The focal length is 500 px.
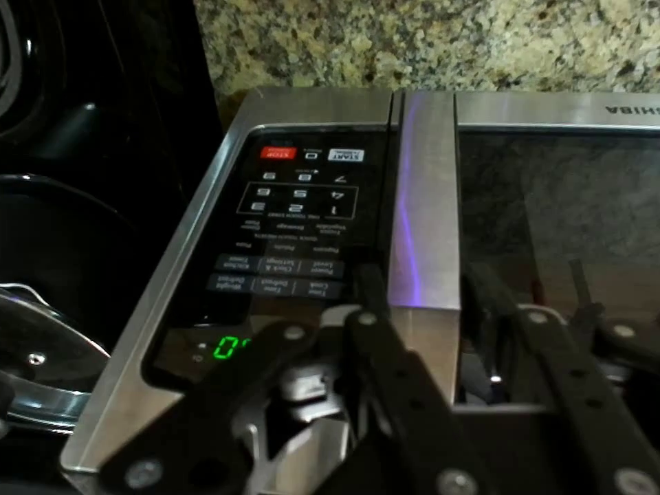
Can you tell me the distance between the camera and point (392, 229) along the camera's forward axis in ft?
0.59

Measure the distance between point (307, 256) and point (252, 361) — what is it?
0.402 feet

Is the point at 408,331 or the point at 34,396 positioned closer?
the point at 408,331

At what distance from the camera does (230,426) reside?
9.0cm

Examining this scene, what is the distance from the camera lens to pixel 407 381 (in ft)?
0.31

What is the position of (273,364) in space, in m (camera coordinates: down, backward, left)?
(0.025, -0.107, 0.012)

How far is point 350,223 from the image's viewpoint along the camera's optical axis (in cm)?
24.3

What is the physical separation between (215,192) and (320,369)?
16.6 cm

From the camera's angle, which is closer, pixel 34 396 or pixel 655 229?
pixel 655 229

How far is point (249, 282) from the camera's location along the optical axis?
221mm

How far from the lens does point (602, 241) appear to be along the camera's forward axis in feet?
0.75

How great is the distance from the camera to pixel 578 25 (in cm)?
30.9

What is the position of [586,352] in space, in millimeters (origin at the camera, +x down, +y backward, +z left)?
(23, -111, -57)

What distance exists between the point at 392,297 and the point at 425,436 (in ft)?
0.27

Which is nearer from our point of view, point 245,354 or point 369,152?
point 245,354

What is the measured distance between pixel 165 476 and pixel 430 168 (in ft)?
0.52

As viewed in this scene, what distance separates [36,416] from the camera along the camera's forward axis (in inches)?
18.35
